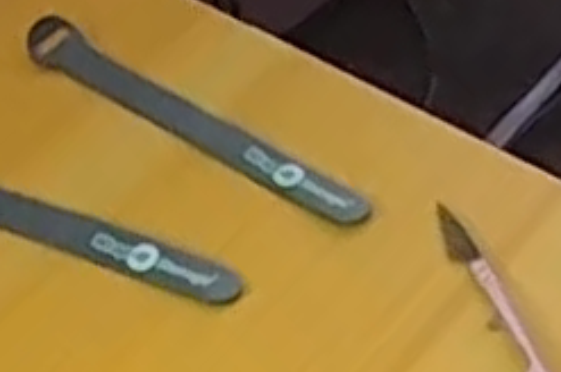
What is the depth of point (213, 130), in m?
0.576
